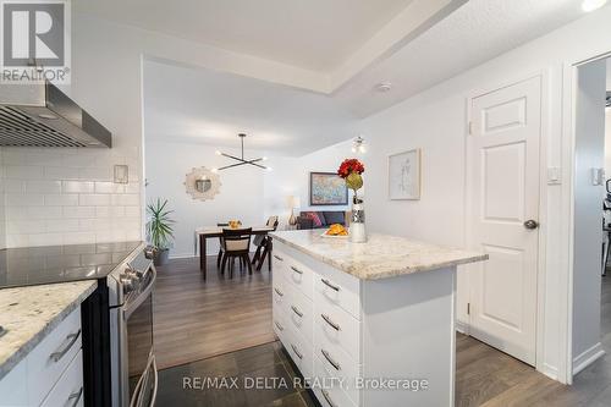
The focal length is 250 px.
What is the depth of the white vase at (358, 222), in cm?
161.6
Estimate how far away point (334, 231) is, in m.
1.87
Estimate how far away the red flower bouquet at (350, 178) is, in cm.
170.7
